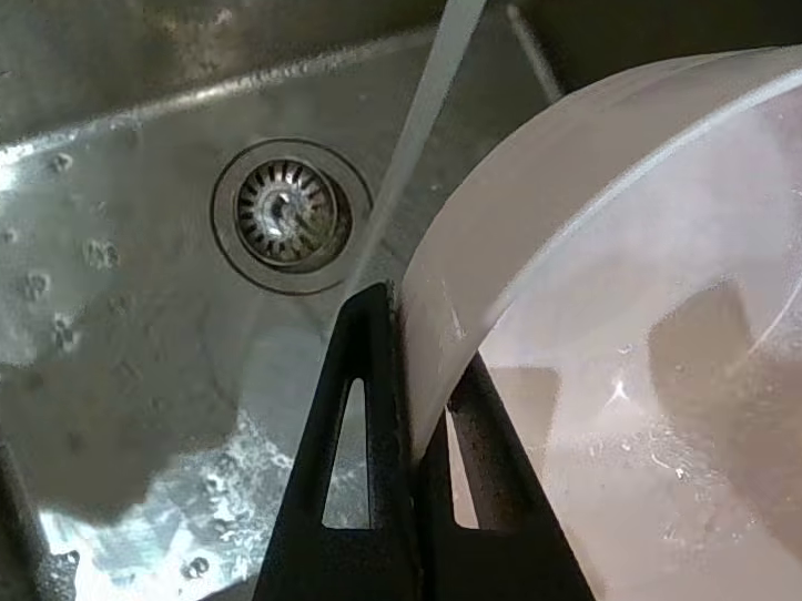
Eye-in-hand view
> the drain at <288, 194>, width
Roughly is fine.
4 inches.
